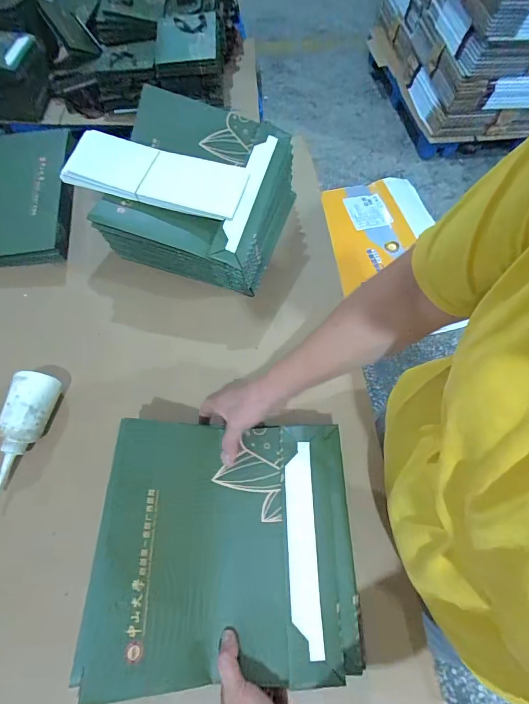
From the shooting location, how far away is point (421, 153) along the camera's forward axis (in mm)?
1826

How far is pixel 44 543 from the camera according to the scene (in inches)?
20.81

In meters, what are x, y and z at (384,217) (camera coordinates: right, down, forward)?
(0.536, -0.602, 1.681)

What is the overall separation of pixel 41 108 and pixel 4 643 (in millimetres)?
1793

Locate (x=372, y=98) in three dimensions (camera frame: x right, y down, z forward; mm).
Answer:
(600, -1409, 2092)

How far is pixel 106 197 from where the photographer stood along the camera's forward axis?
606 mm

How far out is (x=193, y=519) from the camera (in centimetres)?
46.2

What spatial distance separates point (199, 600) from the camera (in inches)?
16.61

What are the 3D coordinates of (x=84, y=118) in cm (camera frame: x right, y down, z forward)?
(-75.8, -98.4, 158.4)

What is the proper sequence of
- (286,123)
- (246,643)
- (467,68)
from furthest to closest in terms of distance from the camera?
(286,123), (467,68), (246,643)

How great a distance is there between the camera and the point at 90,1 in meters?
1.70

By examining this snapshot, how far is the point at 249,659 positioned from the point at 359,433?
0.31 metres

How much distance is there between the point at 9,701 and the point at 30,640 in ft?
0.18

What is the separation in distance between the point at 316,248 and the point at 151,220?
30.6 cm

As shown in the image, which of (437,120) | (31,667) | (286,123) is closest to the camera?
(31,667)

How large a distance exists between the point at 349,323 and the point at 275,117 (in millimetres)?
1929

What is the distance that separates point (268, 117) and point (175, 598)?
6.850 ft

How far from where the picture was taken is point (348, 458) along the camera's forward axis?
55.1cm

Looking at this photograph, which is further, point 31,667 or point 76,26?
point 76,26

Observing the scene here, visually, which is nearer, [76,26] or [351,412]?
[351,412]

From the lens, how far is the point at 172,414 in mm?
577

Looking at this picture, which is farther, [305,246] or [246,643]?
[305,246]

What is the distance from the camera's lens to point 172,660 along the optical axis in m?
0.38
